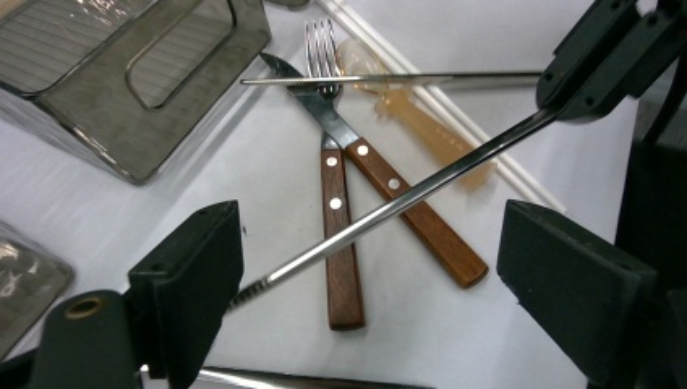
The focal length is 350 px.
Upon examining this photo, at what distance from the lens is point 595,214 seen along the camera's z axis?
0.177 metres

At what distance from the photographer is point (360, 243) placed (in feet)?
0.596

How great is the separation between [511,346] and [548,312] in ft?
0.283

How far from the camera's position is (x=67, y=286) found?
7.18 inches

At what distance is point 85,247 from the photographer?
0.642ft

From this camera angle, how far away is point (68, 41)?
290 millimetres

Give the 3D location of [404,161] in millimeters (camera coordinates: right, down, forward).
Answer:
(35, -19, 204)

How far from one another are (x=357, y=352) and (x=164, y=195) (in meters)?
0.142

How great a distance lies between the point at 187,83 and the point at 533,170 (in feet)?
0.676

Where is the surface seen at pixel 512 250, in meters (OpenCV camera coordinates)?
(0.044, 0.014, 0.091)

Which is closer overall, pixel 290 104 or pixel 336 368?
pixel 336 368

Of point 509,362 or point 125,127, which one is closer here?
point 509,362

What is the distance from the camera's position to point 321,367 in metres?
0.155

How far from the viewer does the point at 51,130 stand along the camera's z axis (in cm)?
19.0

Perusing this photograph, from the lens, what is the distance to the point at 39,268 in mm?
168

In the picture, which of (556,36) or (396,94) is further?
(556,36)

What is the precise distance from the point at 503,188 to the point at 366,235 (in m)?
0.078
